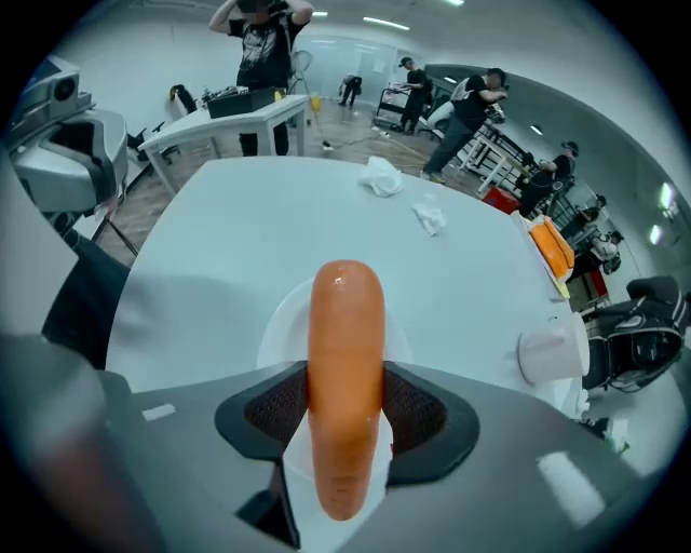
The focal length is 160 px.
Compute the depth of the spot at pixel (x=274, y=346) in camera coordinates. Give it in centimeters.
About 12.0 centimeters.
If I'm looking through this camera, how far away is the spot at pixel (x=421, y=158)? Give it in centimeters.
I'd estimate 204.7 centimeters.
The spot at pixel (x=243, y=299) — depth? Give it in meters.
Its depth is about 0.142 meters.
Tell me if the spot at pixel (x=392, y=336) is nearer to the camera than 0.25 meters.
yes
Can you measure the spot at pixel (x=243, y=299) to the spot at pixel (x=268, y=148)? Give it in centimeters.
Somewhere around 64.8 centimeters.
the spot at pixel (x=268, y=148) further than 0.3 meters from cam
yes
